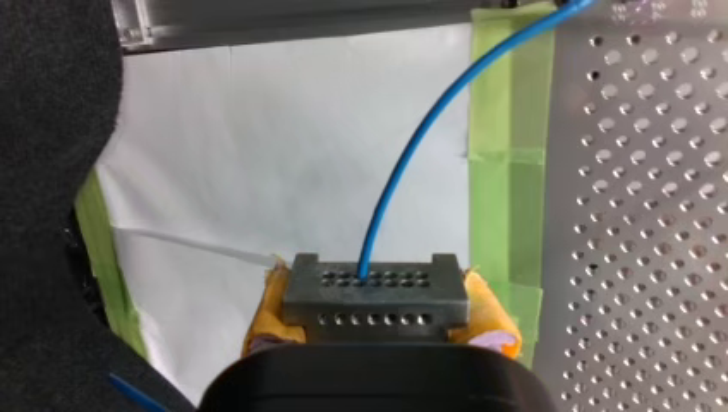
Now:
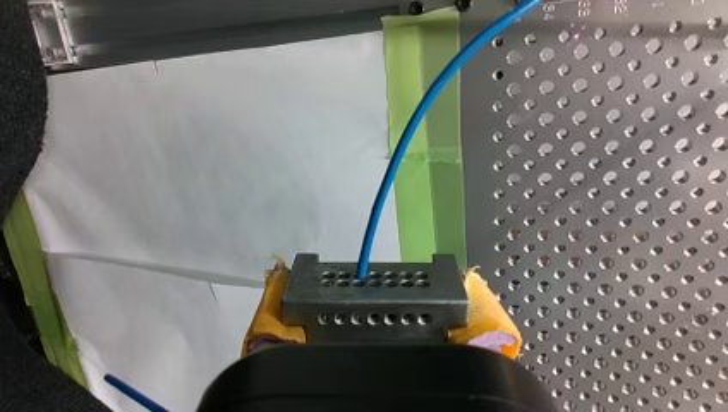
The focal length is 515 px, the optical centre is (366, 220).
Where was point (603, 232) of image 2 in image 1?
[692, 247]
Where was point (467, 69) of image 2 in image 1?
[560, 68]
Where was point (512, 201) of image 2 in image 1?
[596, 209]
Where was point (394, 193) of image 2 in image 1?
[467, 192]
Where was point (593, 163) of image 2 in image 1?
[689, 175]
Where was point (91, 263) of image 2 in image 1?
[157, 241]
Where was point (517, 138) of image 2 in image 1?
[608, 143]
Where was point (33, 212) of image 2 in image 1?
[103, 188]
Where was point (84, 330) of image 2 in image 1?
[146, 304]
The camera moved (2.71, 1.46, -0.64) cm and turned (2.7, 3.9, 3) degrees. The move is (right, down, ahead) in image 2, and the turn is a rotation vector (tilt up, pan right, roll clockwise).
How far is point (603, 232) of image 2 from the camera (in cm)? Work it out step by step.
Same point in image 1: (692, 247)
Lens distortion: small
Corrected for the turn = (692, 247) rotated by (-2.7, -3.9, -3) degrees = (647, 254)
Disparity in x = 647 - 603 = 44 px
Pixels from centre = 647 - 366 = 281 px
Depth = (focal length · move right - pixels from centre · move ahead) / disparity = (515 · 2.71 - 281 · (-0.64)) / 44 = (1395.65 - (-179.84)) / 44 = 1575.49 / 44 = 35.8 cm
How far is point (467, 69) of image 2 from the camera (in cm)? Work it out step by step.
Same point in image 1: (560, 68)
Lens distortion: small
Corrected for the turn = (560, 68) rotated by (-2.7, -3.9, -3) degrees = (511, 88)
Disparity in x = 511 - 467 = 44 px
Pixels from centre = 511 - 366 = 145 px
Depth = (focal length · move right - pixels from centre · move ahead) / disparity = (515 · 2.71 - 145 · (-0.64)) / 44 = (1395.65 - (-92.8)) / 44 = 1488.45 / 44 = 33.8 cm
